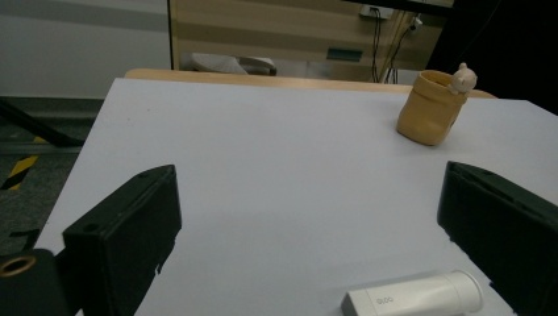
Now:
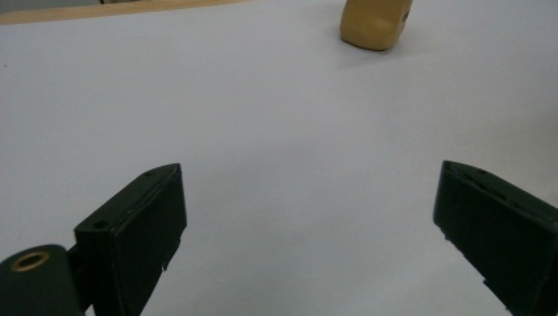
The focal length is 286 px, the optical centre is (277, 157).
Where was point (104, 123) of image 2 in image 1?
[222, 164]
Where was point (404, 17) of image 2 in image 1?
[451, 125]
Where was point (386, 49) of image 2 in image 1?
[434, 145]
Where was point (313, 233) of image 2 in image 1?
[390, 278]
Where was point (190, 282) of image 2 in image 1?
[300, 296]
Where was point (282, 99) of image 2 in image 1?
[354, 171]
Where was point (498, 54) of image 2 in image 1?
[527, 164]
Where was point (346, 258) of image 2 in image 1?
[417, 302]
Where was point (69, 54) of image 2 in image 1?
[190, 108]
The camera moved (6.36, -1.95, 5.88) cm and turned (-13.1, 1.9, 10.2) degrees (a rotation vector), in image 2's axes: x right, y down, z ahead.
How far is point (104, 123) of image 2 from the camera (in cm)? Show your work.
Same point in image 1: (222, 164)
Lens distortion: small
With the camera's turn undone = (222, 164) rotated by (13.1, -1.9, -10.2) degrees = (207, 109)
Shift in x = 207 - 104 = 103 px
Pixels from centre = 207 - 277 = -70 px
Depth = (focal length · move right - pixels from centre · move ahead) / shift = (286 · 6.36 - (-70) · 5.88) / 103 = (1818.96 - (-411.6)) / 103 = 2230.56 / 103 = 21.7 cm
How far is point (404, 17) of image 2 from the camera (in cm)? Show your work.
Same point in image 1: (451, 125)
Lens distortion: small
With the camera's turn undone = (451, 125) rotated by (13.1, -1.9, -10.2) degrees = (435, 26)
Shift in x = 435 - 404 = 31 px
Pixels from centre = 435 - 277 = 158 px
Depth = (focal length · move right - pixels from centre · move ahead) / shift = (286 · 6.36 - 158 · 5.88) / 31 = (1818.96 - 929.04) / 31 = 889.92 / 31 = 28.7 cm
